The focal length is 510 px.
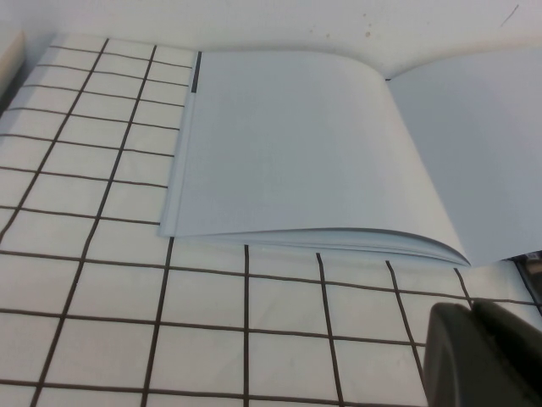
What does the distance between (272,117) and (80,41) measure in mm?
227

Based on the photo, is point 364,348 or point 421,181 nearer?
point 364,348

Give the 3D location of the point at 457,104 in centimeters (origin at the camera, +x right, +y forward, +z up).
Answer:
(18.7, 50.7, 10.4)

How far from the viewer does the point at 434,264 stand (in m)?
0.36

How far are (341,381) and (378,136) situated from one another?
24.4 centimetres

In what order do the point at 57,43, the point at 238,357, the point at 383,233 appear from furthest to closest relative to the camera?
the point at 57,43, the point at 383,233, the point at 238,357

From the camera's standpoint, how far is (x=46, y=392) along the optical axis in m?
0.24

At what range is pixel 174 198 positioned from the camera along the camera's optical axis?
1.198 feet

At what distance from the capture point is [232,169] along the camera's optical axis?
39.7cm

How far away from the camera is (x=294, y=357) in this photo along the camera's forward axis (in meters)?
0.28

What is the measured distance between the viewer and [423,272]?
0.35 metres

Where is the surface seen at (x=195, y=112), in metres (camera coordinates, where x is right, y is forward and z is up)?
(-0.065, 0.460, 0.088)

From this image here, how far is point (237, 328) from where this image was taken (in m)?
0.29

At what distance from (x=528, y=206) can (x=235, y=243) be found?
23.1 cm

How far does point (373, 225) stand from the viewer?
1.164 feet

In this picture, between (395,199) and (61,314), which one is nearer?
(61,314)

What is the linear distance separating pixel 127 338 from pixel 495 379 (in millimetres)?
228

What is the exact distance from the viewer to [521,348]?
8.9cm

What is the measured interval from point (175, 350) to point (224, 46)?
381 mm

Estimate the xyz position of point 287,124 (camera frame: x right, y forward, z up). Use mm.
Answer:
(17, 451, 76)

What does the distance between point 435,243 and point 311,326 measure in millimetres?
117

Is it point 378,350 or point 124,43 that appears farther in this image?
point 124,43

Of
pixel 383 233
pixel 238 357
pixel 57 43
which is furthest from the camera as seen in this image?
pixel 57 43
